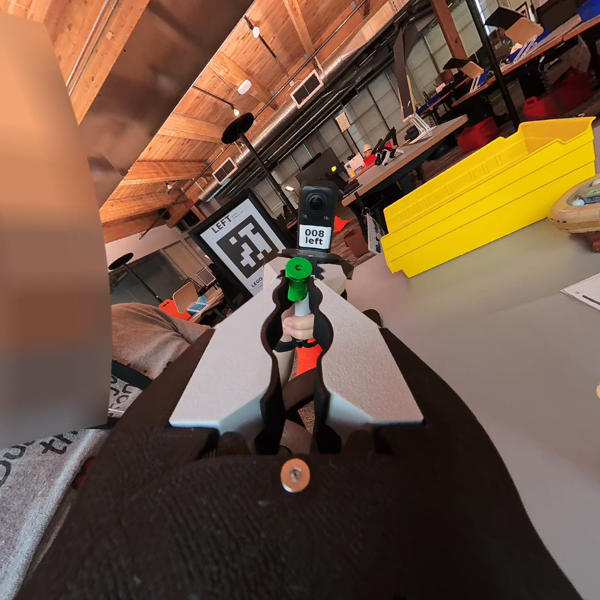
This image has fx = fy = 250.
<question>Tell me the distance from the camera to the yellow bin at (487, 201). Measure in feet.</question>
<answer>1.2</answer>
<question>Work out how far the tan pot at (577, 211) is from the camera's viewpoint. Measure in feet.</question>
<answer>0.9</answer>
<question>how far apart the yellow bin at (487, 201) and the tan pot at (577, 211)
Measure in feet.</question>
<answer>0.4</answer>
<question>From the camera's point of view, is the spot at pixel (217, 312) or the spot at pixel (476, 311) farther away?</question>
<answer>spot at pixel (217, 312)</answer>
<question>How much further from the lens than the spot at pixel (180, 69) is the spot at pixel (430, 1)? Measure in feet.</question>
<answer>7.6</answer>
